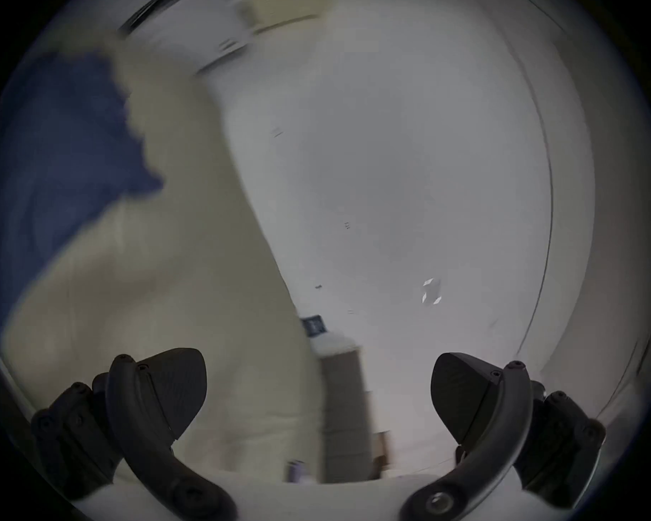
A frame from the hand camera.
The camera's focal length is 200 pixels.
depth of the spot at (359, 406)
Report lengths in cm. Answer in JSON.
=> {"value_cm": 99}
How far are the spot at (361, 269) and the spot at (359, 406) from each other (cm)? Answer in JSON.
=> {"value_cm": 85}
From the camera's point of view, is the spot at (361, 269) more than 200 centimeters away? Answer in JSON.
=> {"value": false}
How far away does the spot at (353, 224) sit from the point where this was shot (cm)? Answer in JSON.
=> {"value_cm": 115}
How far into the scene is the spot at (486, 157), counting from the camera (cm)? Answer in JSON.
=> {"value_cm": 98}
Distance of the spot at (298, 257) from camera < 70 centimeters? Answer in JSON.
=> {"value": false}
